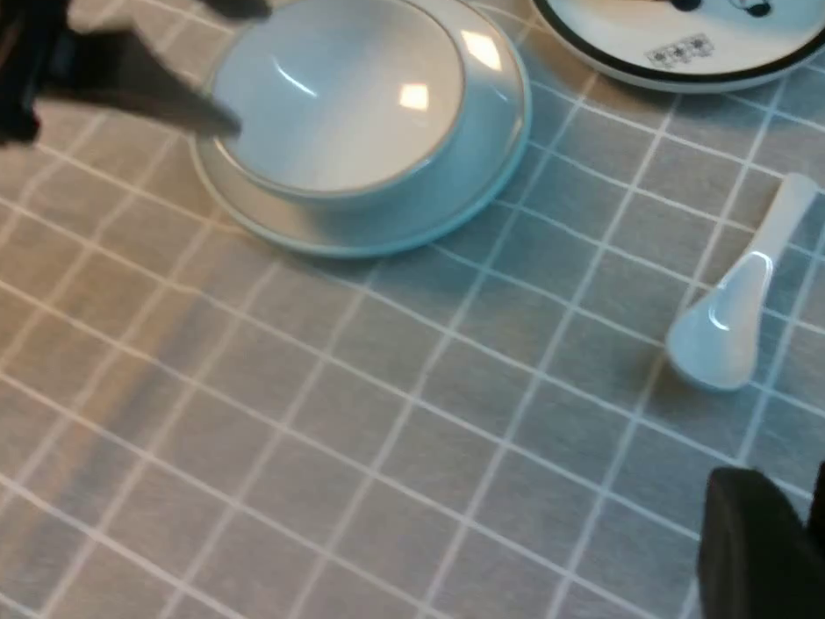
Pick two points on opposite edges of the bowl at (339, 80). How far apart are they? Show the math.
True size ≈ 12.3 cm
Opposite edges: (240, 169), (439, 22)
Size in pixels = √((439 - 240)² + (169 - 22)²) = 247 px
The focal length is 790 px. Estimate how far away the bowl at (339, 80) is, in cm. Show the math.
Distance = focal length × true size / size in pixels = 790 × 12.3 / 247 = 39.3 cm
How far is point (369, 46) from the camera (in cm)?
40.5
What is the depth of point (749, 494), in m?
0.100
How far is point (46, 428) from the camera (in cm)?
37.6
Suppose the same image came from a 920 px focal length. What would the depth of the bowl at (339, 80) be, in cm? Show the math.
Distance = focal length × true size / size in pixels = 920 × 12.3 / 247 = 45.8 cm
